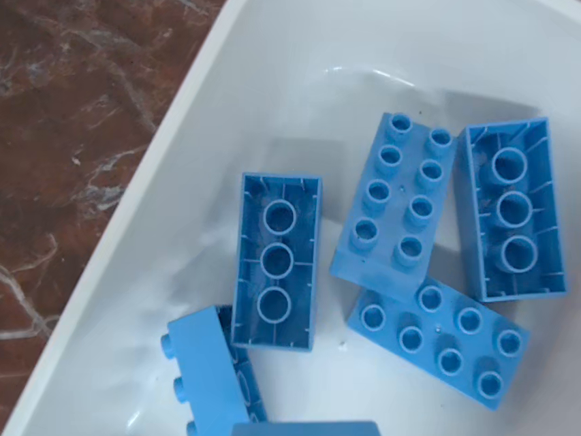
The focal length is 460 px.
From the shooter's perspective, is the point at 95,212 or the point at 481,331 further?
the point at 95,212

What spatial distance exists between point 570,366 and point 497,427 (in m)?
0.039

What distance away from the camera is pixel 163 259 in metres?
0.173

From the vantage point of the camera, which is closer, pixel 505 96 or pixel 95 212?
pixel 505 96

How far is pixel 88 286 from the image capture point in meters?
0.141

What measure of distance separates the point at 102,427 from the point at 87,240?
78mm

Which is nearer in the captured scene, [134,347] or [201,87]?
[201,87]

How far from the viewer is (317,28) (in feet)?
0.605

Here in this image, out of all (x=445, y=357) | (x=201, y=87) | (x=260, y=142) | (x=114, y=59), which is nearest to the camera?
(x=201, y=87)

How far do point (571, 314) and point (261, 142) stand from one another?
141 millimetres

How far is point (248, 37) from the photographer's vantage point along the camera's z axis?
0.528 feet

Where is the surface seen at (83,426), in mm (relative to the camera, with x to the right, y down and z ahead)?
(-76, 72, 167)

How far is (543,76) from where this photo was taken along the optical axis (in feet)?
0.538

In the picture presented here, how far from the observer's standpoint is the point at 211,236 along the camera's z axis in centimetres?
20.1

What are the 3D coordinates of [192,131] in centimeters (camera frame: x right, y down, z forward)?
(-3.2, -2.6, 15.5)

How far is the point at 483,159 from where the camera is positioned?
0.184 m

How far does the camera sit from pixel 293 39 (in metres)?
0.183

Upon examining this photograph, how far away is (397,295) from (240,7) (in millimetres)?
105

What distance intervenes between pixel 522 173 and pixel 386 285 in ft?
0.222

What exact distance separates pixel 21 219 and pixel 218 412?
0.130 metres

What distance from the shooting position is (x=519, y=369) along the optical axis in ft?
0.597

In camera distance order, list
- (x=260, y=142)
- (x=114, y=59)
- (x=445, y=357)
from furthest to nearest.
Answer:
(x=114, y=59)
(x=260, y=142)
(x=445, y=357)

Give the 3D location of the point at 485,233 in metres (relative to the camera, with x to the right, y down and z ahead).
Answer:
(0.078, 0.006, 0.180)
